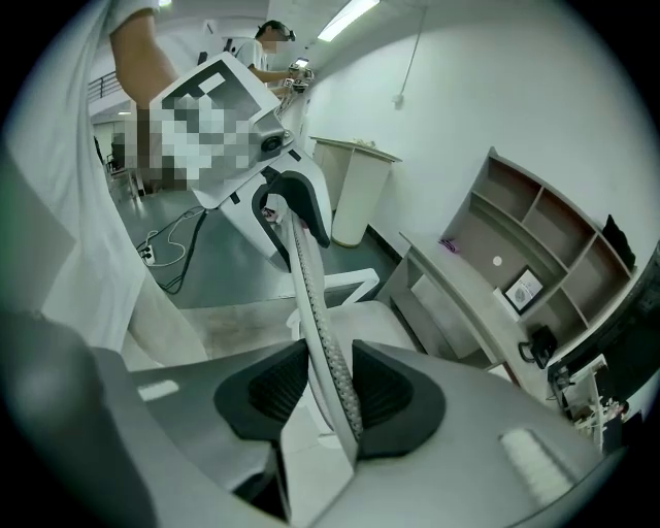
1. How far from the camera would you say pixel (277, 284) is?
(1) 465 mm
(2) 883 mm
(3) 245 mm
2
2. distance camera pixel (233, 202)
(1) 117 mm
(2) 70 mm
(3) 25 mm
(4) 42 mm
1
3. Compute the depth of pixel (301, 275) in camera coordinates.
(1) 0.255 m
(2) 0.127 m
2
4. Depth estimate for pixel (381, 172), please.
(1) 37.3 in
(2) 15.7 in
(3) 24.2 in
1
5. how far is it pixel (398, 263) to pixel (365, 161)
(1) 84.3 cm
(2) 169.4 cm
1
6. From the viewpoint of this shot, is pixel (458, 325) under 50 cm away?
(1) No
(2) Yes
1
